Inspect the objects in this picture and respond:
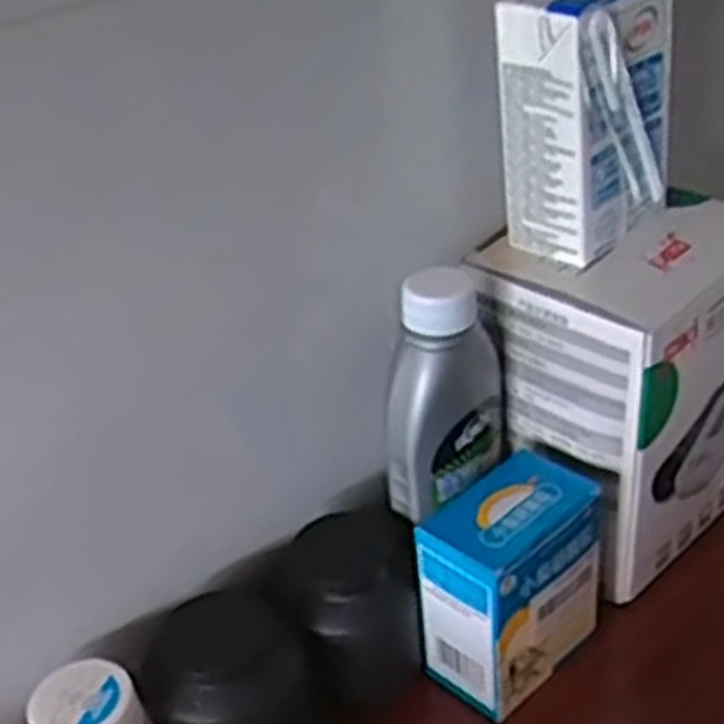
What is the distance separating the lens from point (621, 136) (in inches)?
18.49

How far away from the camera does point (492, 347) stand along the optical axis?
19.58 inches

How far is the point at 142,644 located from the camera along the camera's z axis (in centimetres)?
46.4

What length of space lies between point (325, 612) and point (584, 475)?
12.8cm

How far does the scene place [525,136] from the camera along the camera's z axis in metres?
0.474

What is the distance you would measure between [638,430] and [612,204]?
0.316 ft

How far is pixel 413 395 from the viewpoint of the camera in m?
0.480

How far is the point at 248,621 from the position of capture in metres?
0.474

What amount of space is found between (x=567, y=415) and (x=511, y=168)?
0.109m

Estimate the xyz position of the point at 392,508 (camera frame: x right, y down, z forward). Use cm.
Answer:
(1.4, 6.6, 51.1)

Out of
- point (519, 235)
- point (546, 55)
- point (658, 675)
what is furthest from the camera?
point (658, 675)

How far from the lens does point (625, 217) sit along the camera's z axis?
49.3 centimetres

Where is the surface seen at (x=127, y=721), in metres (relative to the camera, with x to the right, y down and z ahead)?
(-0.088, 0.136, 0.432)

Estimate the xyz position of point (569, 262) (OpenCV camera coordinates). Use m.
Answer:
(0.089, -0.043, 0.486)

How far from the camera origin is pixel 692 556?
55.9 cm

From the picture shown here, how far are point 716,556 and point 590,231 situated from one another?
190mm

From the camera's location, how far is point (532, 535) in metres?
0.459

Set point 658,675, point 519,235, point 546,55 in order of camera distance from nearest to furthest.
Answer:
1. point 546,55
2. point 519,235
3. point 658,675

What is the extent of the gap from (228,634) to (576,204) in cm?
22.9

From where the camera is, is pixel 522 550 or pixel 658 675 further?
pixel 658 675

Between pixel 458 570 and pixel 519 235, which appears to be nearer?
pixel 458 570

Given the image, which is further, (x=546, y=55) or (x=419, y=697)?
(x=419, y=697)

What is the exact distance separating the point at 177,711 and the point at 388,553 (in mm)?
108
